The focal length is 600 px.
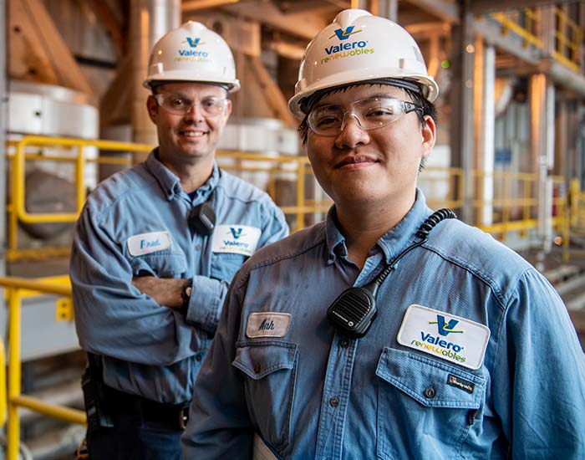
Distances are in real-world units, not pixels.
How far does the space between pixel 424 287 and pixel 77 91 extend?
20.1ft

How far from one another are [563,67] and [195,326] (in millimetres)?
12397

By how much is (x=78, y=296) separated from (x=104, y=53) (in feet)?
27.7

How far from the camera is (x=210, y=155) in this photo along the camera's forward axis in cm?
228

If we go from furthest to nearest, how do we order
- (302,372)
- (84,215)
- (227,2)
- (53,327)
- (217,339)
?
(227,2) → (53,327) → (84,215) → (217,339) → (302,372)

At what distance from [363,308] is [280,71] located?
449 inches

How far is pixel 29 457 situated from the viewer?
3404mm

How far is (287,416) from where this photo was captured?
120 cm

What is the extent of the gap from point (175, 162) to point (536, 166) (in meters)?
10.5

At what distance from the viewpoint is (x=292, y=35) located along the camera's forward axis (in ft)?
36.6

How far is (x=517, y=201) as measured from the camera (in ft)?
32.7

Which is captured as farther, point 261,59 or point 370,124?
point 261,59

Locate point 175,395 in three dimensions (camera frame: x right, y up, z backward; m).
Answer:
(-0.40, -0.56, -2.01)

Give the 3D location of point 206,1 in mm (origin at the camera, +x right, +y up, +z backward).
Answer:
(-1187, 3137, -8203)

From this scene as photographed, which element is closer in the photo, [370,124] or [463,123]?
[370,124]

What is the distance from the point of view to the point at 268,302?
133 cm

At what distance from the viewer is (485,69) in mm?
10133

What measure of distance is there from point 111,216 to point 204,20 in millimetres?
7526

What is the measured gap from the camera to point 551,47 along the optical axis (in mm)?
11891

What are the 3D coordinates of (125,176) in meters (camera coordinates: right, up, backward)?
(-0.62, 0.20, -2.23)

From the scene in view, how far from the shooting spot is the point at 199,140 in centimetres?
218

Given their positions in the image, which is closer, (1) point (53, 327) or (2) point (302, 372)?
(2) point (302, 372)

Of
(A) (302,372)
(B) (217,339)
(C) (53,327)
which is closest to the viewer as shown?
(A) (302,372)
